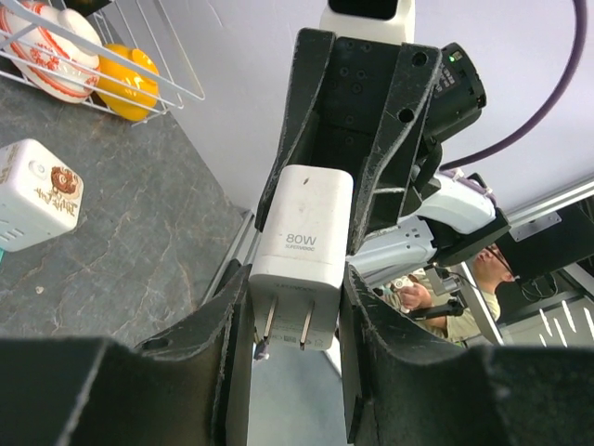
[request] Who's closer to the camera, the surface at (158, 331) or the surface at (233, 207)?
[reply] surface at (158, 331)
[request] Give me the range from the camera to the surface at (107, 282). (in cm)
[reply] 38.7
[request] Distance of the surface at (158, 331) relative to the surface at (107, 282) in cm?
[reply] 8.3
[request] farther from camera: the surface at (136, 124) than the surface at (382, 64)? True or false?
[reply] true
